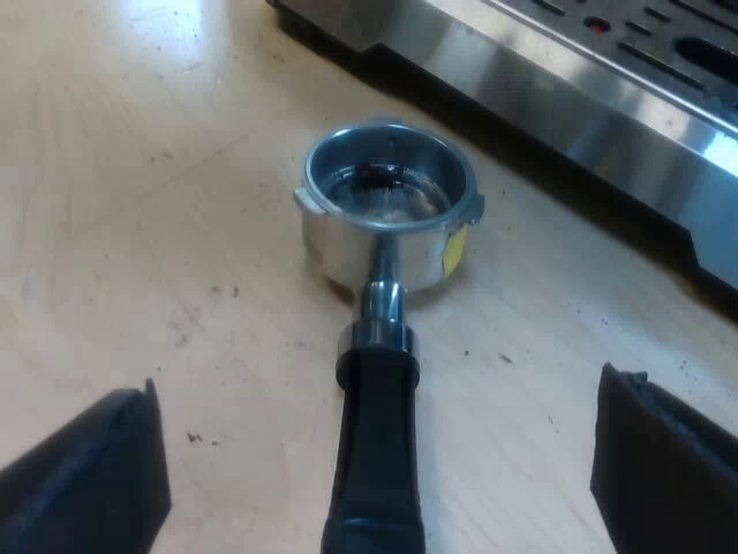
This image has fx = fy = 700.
Of the two, the metal holder located at (x=389, y=208) and the handle located at (x=375, y=440), the farther is the metal holder.
The camera's distance to the point at (x=377, y=102) comes out to 12.8 inches.
The handle located at (x=375, y=440) and the metal holder located at (x=389, y=208) sit about 4.1 inches from each other.
